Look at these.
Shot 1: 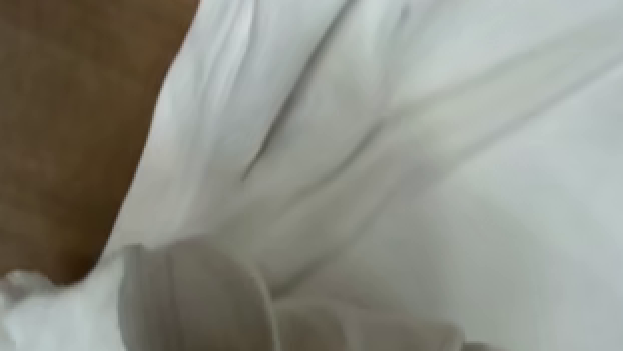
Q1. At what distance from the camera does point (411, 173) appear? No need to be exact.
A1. 214 millimetres

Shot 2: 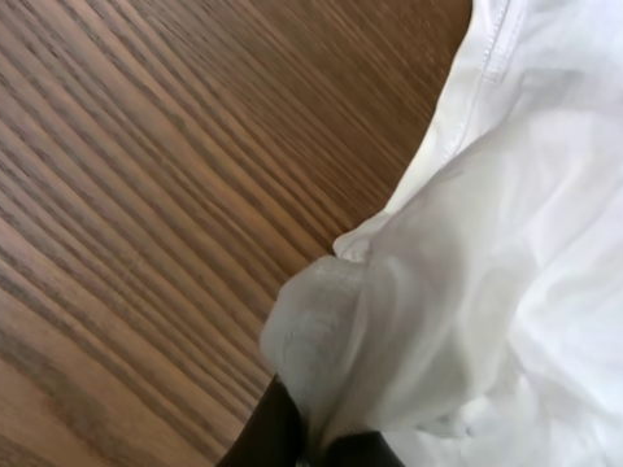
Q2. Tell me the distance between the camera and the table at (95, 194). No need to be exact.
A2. 147 millimetres

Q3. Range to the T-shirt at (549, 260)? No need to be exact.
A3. 173 millimetres

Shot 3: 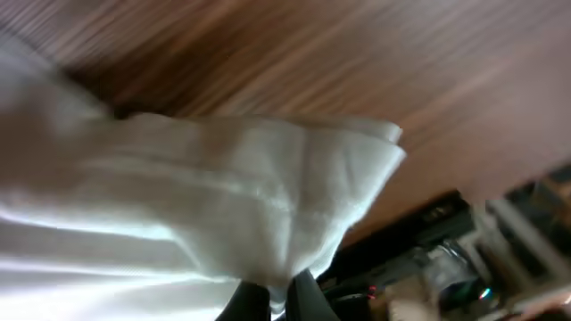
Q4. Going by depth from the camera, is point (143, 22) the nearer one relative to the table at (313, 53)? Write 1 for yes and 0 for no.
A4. 1

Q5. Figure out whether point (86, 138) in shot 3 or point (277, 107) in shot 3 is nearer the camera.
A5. Point (86, 138) in shot 3

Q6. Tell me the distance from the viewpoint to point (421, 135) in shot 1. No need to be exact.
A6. 211 millimetres

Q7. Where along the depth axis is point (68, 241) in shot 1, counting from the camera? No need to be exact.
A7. 179 millimetres

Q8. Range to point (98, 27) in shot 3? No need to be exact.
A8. 96 millimetres

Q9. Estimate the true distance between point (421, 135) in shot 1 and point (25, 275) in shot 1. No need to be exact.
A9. 127 millimetres

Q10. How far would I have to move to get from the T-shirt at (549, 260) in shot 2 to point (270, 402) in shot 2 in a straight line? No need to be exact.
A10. 148 millimetres

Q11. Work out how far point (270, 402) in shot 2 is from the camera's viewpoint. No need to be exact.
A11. 73 millimetres

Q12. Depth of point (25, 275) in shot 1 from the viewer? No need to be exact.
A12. 176 millimetres

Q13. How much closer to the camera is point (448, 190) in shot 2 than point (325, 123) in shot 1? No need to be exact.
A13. 35 millimetres

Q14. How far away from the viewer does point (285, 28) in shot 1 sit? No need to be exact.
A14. 184 millimetres

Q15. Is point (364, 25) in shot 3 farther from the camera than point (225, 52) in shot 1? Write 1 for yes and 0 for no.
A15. 0

